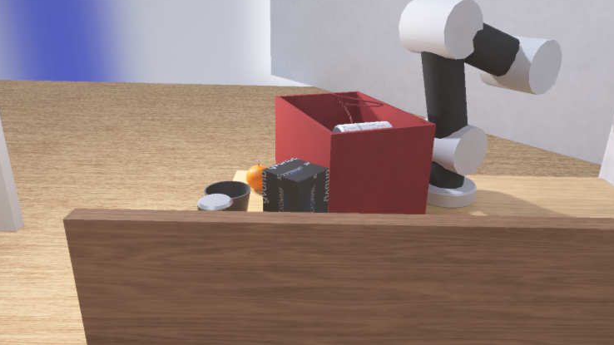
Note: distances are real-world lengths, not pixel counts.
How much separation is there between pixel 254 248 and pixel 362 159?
0.411m

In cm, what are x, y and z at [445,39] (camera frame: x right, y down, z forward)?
(24.8, -23.8, 80.4)

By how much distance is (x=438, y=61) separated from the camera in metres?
0.863

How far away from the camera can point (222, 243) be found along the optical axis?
376 millimetres

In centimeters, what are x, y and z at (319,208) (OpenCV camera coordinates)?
(1.8, 5.3, 66.9)

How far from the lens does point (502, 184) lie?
1110mm

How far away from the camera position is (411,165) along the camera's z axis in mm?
798

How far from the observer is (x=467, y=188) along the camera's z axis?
0.994m

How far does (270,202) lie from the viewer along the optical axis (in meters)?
0.663

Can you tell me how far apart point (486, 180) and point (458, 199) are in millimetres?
207

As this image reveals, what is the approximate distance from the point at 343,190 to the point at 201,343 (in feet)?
1.321

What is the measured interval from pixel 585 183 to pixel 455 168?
43.1cm

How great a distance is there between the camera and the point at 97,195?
2435 millimetres

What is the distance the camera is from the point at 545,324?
0.402m

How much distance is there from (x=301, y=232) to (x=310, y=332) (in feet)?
0.332

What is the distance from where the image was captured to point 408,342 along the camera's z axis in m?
0.411

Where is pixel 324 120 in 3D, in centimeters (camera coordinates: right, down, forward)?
(4.1, -11.9, 103.3)

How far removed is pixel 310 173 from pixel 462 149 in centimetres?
43.2
